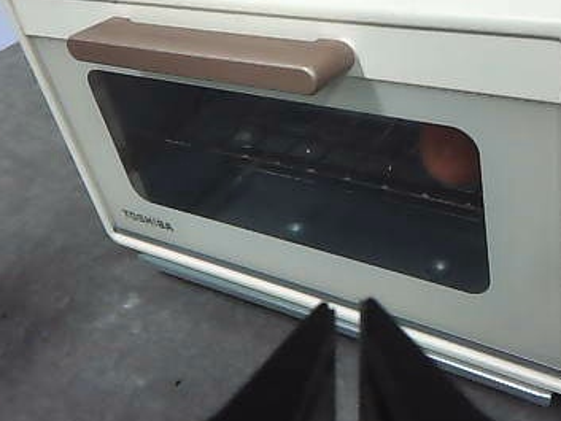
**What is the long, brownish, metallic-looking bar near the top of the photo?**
It is the handle of the appliance's door.

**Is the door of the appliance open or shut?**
It is shut.

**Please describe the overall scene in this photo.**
A white Toshiba toaster oven with a dark glass window and a copper-brown handle stands on a dark grey surface. A rounded reddish shape is visible at the right of the window. The dark, blurred tips of a gripper appear at the bottom edge of the photo.

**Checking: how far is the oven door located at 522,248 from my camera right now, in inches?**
11.0

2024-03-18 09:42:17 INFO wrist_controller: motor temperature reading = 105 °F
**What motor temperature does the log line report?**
105 °F

